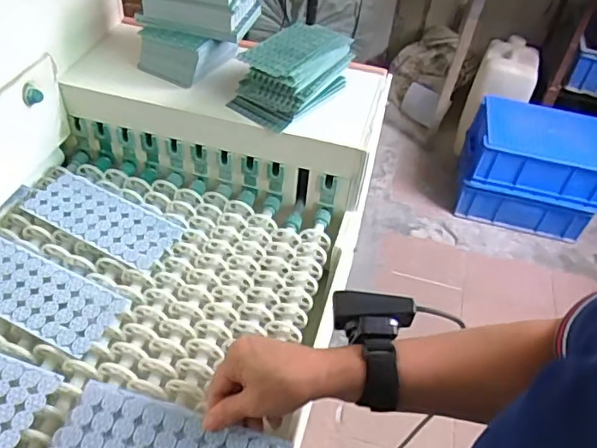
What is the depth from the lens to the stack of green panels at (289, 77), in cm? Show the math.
Edges: (233, 110), (345, 34)
True size across the view ≈ 17.3 cm
Size in pixels = √((345 - 233)² + (110 - 34)²) = 135 px
Focal length ≈ 540 px
Distance = focal length × true size / size in pixels = 540 × 17.3 / 135 = 69.2 cm
